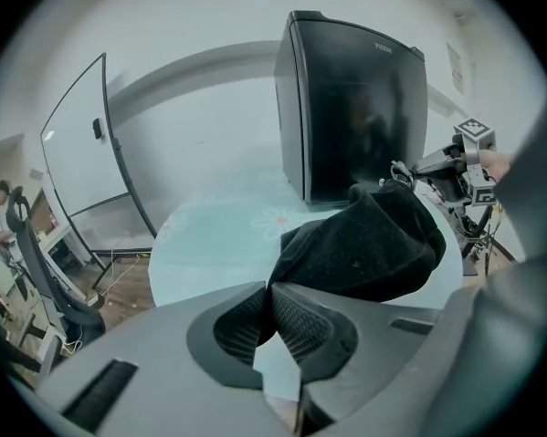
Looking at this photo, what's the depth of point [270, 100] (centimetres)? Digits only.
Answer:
65.5
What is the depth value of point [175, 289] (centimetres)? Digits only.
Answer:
20.2
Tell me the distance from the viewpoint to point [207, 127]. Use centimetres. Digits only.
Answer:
69.2
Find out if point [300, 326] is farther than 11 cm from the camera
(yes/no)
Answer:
No.
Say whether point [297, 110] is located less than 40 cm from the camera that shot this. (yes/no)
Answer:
Yes.
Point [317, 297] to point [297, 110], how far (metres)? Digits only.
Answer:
0.351
